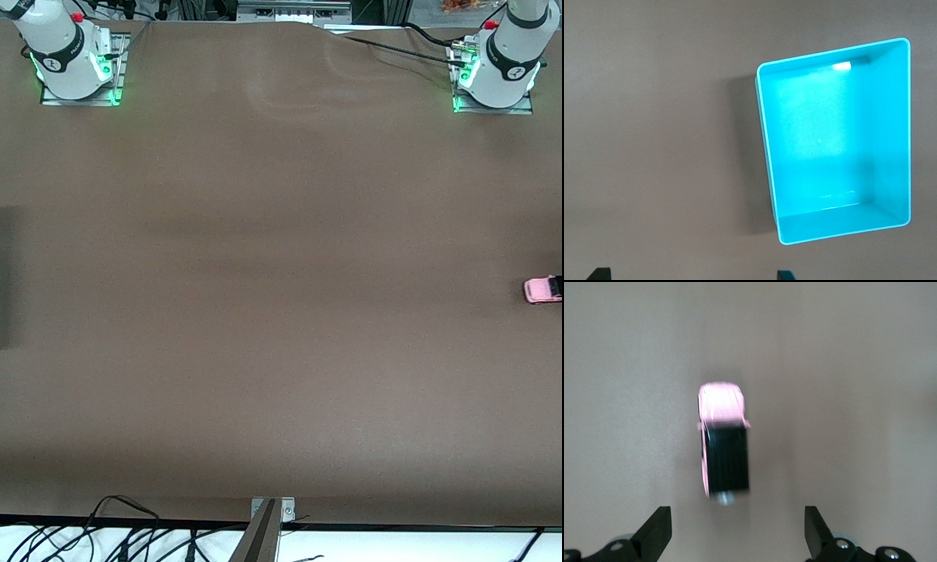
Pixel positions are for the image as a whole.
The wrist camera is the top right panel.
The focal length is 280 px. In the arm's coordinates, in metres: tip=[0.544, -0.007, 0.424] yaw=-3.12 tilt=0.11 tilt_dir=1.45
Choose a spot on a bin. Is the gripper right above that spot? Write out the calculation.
Bin: at (768, 157)
Spot straight below the gripper: (711, 156)
Offset right in the image ≈ 0.109 m
Offset up in the image ≈ 0.006 m
Image right, in the arm's axes = (cos(yaw), sin(yaw)) = (cos(-3.12), sin(-3.12)) = (-1.000, -0.022)
Image up, in the arm's axes = (-sin(yaw), cos(yaw)) = (0.022, -1.000)
Move = offset right · image right + offset up · image up = 0.109 · (-1.000, -0.022) + 0.006 · (0.022, -1.000) = (-0.109, -0.008) m
Target = tip + move = (0.544, -0.007) + (-0.109, -0.008) = (0.435, -0.015) m
Length of the move = √((-0.109)² + (-0.008)²) = 0.109 m
Lined up (within 0.02 m)? 0.109 ≥ 0.02, so no
